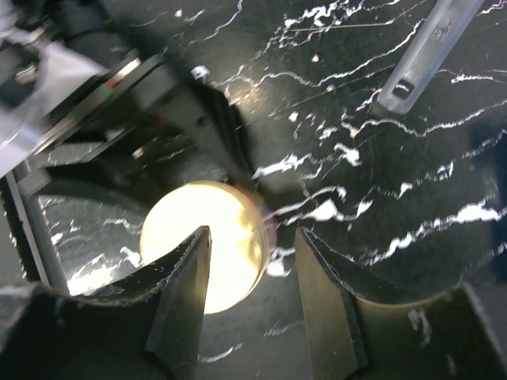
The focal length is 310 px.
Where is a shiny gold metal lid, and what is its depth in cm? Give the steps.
Location: (215, 205)
Opposite edges: (160, 201), (258, 280)
Apparent size = √((258 − 160)² + (280 − 201)²) = 126 px
Actual size ≈ 8.2 cm
Distance from the camera = focal length × actual size ÷ apparent size = 310 × 8.2 ÷ 126 = 20.2 cm
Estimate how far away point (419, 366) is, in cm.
4.3
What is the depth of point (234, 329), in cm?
26.6
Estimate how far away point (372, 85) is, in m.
0.239
